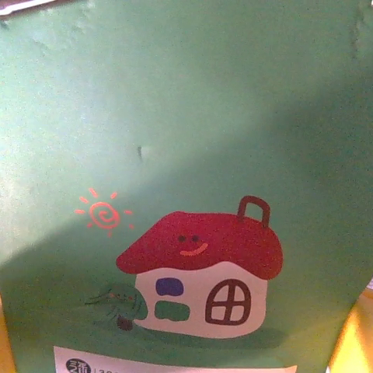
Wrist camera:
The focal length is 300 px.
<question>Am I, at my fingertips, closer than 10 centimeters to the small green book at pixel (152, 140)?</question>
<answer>yes</answer>
